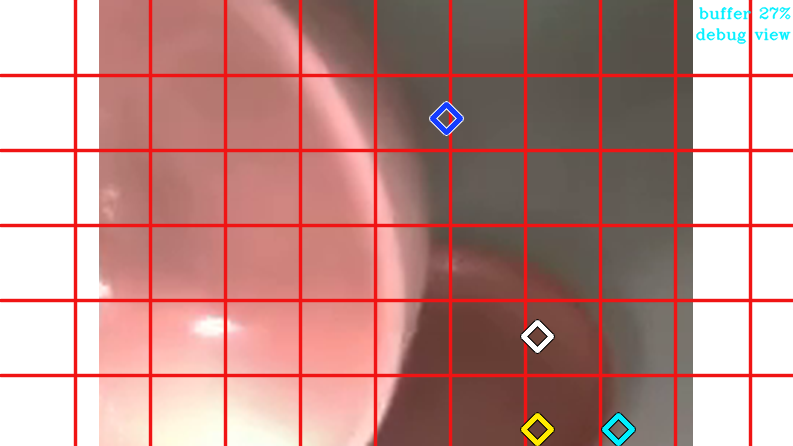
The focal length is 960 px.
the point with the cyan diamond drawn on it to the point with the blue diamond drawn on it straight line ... 25.3 cm
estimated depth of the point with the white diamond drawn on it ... 45.4 cm
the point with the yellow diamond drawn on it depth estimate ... 41.9 cm
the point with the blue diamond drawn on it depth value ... 61.2 cm
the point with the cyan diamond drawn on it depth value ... 42.8 cm
